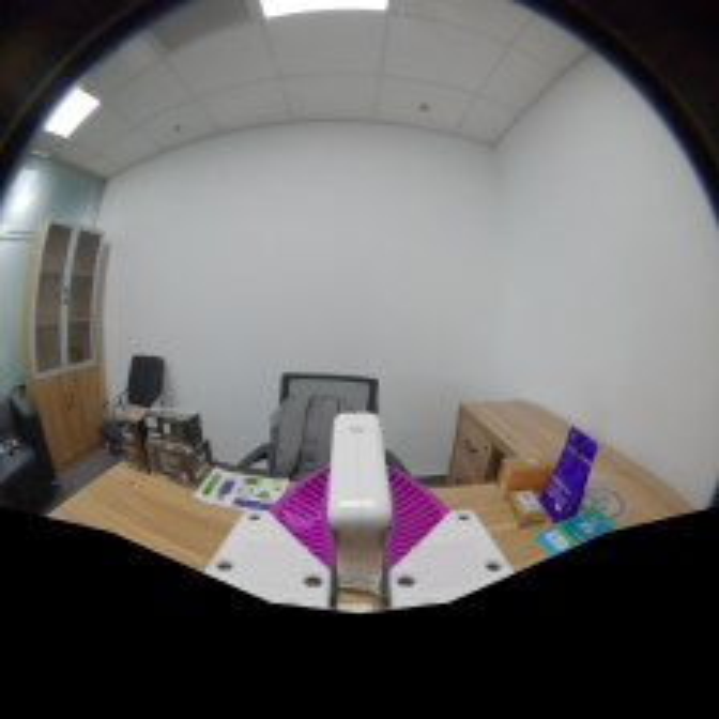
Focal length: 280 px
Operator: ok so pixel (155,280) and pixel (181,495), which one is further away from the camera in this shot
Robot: Ranking pixel (155,280) and pixel (181,495) by depth, the farther comes out as pixel (155,280).
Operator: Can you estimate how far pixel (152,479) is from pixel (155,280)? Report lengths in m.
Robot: The estimated distance from pixel (152,479) to pixel (155,280) is 1.65 m.
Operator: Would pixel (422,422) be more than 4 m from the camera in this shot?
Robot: No
